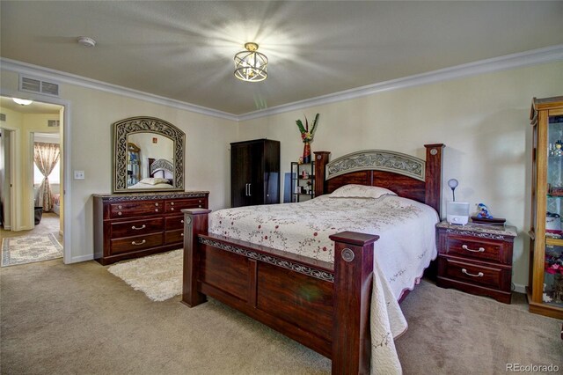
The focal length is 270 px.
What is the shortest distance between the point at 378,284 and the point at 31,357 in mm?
2392

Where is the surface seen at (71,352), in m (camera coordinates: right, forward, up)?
(-1.50, 1.91, -1.18)

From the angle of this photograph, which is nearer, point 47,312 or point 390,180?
point 47,312

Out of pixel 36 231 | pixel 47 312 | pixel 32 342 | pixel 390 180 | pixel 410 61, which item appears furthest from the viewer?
pixel 36 231

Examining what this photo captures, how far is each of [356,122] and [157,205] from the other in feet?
11.6

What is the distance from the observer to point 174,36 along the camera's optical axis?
2.73 m

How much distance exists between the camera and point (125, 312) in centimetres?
250

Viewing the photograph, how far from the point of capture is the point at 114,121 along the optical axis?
434cm

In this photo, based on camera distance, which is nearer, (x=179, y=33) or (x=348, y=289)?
(x=348, y=289)

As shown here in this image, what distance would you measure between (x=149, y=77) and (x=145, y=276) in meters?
2.77

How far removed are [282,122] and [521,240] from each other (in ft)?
13.3

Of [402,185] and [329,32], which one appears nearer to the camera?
[329,32]

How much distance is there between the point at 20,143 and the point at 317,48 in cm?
687

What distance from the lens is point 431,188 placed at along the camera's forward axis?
3490mm

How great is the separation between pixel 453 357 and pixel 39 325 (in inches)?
129

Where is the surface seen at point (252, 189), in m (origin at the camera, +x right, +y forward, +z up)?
(-0.59, 5.34, -0.04)

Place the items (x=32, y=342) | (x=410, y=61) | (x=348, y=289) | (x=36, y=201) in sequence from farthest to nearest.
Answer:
(x=36, y=201), (x=410, y=61), (x=32, y=342), (x=348, y=289)

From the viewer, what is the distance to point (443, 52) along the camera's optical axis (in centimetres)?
301

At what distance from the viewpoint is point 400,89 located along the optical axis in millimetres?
3912

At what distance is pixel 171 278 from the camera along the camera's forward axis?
130 inches

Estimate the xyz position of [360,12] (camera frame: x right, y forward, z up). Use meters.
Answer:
(0.68, 2.32, 1.52)

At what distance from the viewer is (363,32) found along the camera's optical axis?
262 cm

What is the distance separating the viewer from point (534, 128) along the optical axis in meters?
2.85
